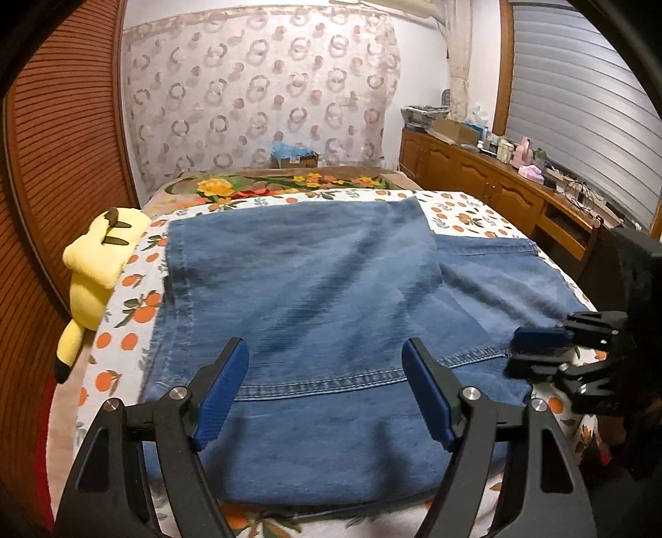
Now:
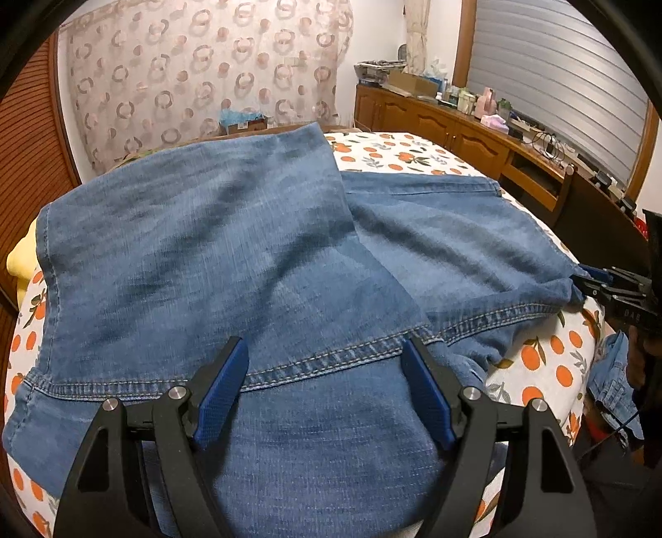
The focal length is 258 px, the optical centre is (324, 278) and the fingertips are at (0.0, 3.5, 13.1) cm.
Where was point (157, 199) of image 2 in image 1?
[305, 241]
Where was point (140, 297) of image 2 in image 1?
[302, 319]
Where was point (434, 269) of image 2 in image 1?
[493, 314]
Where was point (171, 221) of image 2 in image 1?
[325, 263]
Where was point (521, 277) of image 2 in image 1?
[549, 321]
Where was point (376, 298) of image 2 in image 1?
[465, 330]
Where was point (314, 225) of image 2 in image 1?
[424, 277]
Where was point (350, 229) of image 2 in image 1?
[440, 282]
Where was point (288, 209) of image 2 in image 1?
[405, 264]
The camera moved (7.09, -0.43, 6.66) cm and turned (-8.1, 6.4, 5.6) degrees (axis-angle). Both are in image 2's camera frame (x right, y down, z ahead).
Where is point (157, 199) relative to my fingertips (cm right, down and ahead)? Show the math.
In image 1: (305, 241)
Lens distortion: too large to triangulate
Depth by eye ≈ 14.5 cm
Right of the camera ≈ -11.6 cm
Down from the camera ≈ -5.5 cm
From the fingertips = (right, down, depth) - fingertips = (-11.6, -5.5, 14.5) - (0.0, 3.5, 13.1) = (-11.6, -9.0, 1.4) cm
Would closing now pinch that exact spot? no
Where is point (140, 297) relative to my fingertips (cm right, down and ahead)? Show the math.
In image 1: (302, 319)
Lens distortion: too large to triangulate
Depth by eye ≈ 11.7 cm
Right of the camera ≈ -10.3 cm
Down from the camera ≈ 1.0 cm
From the fingertips = (right, down, depth) - fingertips = (-10.3, 1.0, 11.7) - (0.0, 3.5, 13.1) = (-10.3, -2.5, -1.4) cm
Would closing now pinch that exact spot? no
